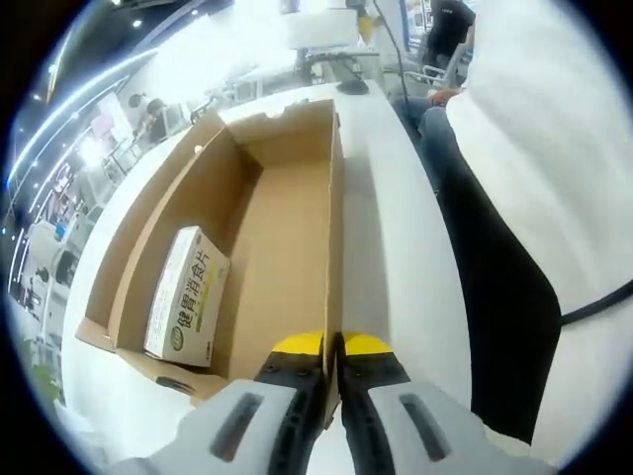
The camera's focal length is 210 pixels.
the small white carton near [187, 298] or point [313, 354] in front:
point [313, 354]
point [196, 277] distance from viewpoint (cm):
15
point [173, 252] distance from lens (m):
0.14
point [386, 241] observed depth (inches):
8
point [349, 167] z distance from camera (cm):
27
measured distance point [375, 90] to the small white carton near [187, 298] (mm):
616
